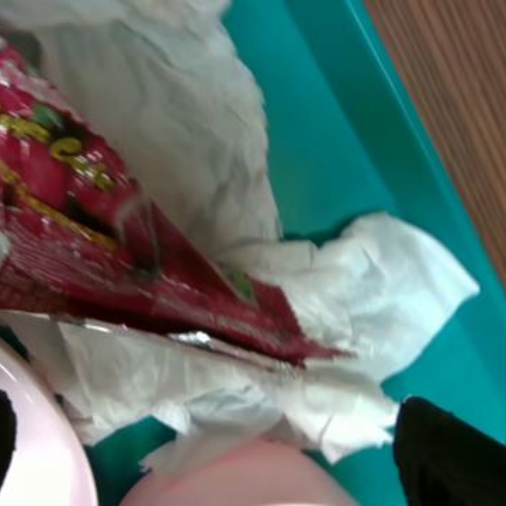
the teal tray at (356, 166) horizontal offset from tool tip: Right by 5.3 centimeters.
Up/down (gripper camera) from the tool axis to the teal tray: Up.
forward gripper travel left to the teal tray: 8.7 centimeters.
